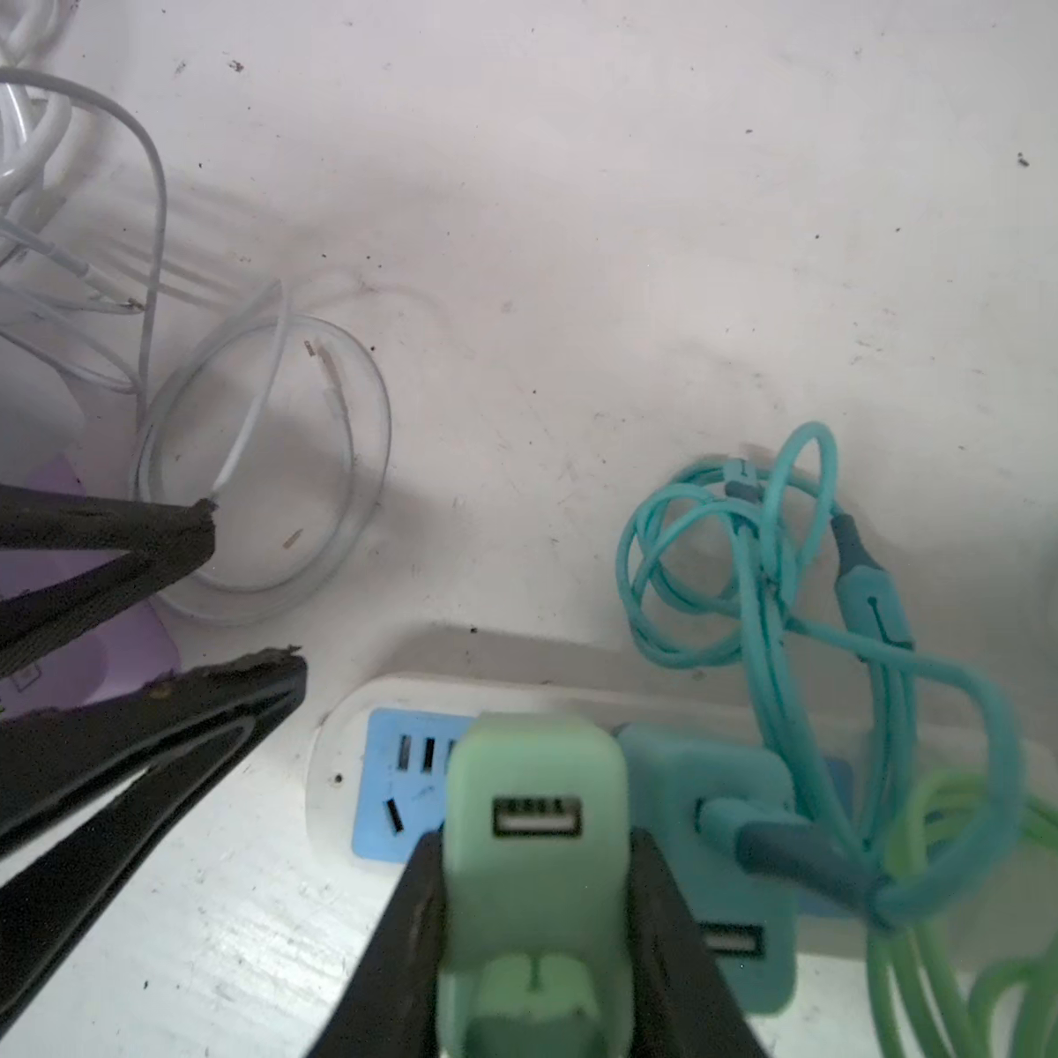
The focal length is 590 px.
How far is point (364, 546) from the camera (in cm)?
19.7
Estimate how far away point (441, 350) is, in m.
0.212
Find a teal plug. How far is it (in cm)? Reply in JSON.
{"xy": [681, 769], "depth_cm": 10.4}
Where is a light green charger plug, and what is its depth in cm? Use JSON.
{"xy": [534, 975], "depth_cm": 7.1}
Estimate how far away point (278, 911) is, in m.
0.173
